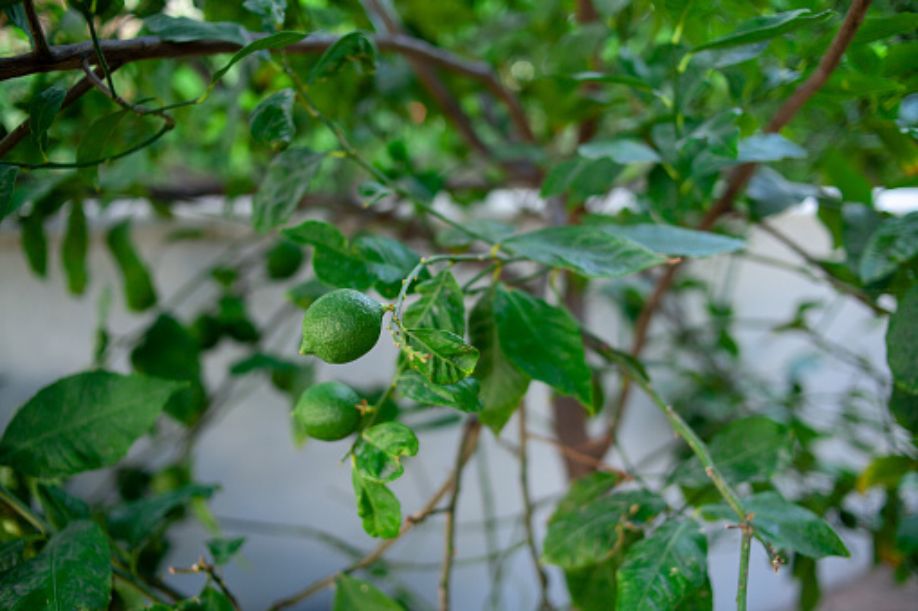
Q1. Give me the width of the green unripe lemon located at [341, 327], please. (in metres) Digits only.
A1. 0.041

Q2. Which of the green unripe lemon located at [341, 327] and the green leaf located at [583, 251] is at the greater distance from the camera?
A2. green leaf

Q3. Guess how far the stem located at [363, 161] is from the lens. (in metres) Digits only.
A3. 0.483

Q4. I want to know how far the green leaf located at [583, 251] is from the green unripe lemon located at [341, 327]. (in metres) Digits only.
A4. 0.163

Q5. What size is the green leaf located at [583, 251] along its longest edge? (in metres) Digits only.
A5. 0.091

